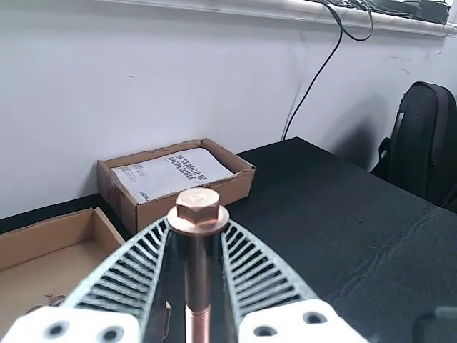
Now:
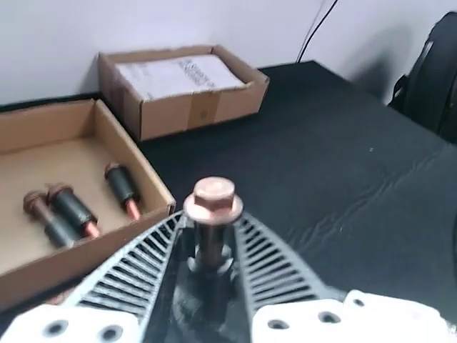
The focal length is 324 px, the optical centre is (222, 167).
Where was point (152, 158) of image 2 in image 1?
hidden
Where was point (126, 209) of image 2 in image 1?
hidden
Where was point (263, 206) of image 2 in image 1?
hidden
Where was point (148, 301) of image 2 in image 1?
on the gripper
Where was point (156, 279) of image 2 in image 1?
on the gripper
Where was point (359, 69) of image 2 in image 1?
[342, 138]
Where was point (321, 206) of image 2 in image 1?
hidden
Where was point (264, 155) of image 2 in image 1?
hidden
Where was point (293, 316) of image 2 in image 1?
on the gripper
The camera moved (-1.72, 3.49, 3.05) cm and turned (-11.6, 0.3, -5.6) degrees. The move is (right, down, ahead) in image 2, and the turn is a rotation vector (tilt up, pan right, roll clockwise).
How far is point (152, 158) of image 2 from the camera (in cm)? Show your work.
Same point in image 1: hidden, so can't triangulate
Depth ≈ 45.4 cm
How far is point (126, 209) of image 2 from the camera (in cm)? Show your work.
Same point in image 1: hidden, so can't triangulate
Depth ≈ 39.1 cm
